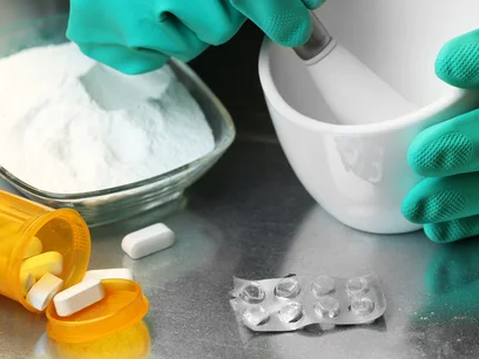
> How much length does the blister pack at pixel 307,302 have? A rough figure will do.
2 inches
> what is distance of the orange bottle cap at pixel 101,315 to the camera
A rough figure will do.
18 inches
